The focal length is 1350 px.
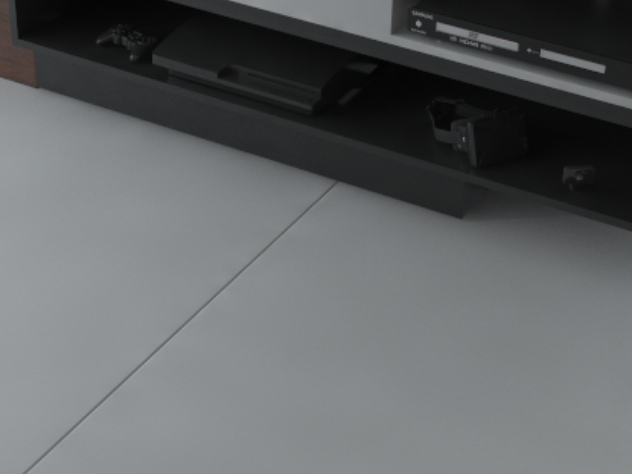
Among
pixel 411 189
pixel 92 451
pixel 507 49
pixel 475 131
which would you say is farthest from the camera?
pixel 411 189

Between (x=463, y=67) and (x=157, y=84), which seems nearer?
(x=463, y=67)

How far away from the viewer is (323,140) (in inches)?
89.7

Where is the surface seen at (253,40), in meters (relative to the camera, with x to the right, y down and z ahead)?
(-0.11, -0.34, 2.31)

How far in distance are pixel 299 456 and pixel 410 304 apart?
0.35 m

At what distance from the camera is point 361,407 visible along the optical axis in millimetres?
1843

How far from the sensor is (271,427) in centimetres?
181

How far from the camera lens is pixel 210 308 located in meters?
2.02

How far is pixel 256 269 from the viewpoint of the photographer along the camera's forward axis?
6.90 feet

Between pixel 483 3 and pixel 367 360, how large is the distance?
562mm

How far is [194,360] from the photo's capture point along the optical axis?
6.31ft

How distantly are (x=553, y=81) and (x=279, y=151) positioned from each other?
582mm

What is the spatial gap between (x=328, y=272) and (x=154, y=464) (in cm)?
46

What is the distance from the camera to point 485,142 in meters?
2.09

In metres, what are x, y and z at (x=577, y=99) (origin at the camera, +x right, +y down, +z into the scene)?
(0.38, -0.20, 1.93)

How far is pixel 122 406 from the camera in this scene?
72.7 inches

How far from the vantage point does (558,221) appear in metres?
2.22

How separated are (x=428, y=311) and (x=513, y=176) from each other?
257 mm

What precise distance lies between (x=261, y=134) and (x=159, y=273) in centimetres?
37

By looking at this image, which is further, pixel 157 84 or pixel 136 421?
pixel 157 84

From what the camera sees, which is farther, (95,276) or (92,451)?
(95,276)

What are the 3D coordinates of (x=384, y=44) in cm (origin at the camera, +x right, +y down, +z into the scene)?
(10, -29, 205)

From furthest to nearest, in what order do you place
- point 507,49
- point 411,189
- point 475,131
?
point 411,189 > point 475,131 > point 507,49
